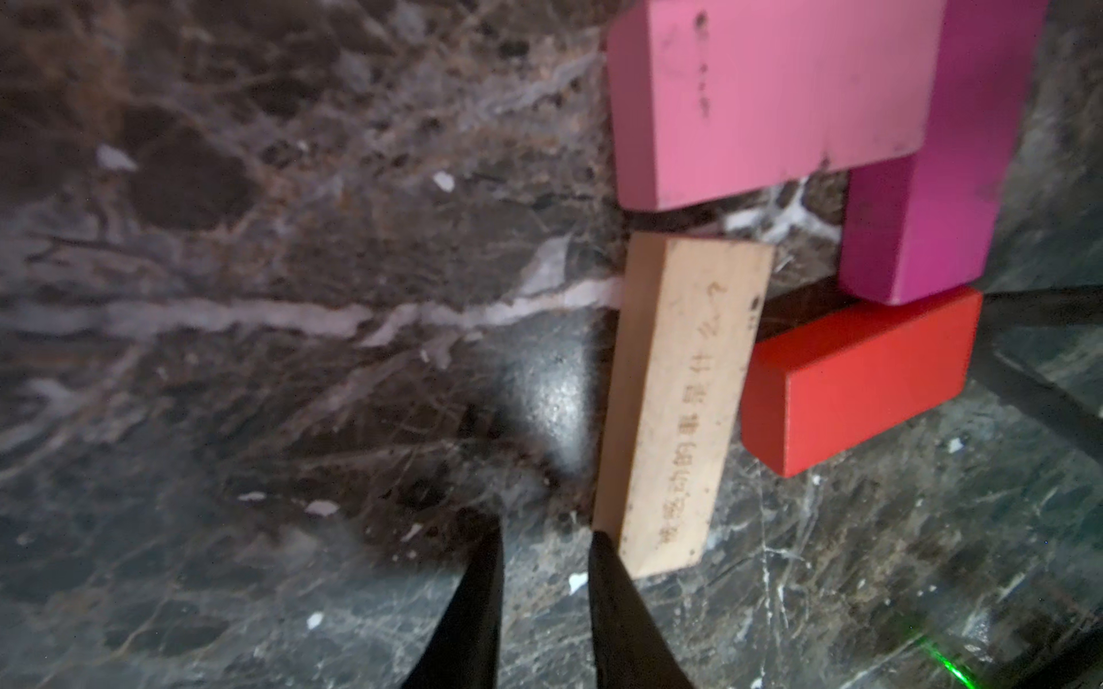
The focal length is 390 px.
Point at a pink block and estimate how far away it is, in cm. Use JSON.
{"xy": [765, 100], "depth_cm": 6.5}
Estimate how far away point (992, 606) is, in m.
0.20
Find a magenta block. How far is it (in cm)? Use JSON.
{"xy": [930, 180], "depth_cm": 8.1}
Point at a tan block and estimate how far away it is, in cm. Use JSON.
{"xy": [674, 406], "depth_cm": 8.0}
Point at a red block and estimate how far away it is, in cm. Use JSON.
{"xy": [859, 381], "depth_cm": 9.3}
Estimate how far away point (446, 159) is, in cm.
6.8
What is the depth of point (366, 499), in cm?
8.3
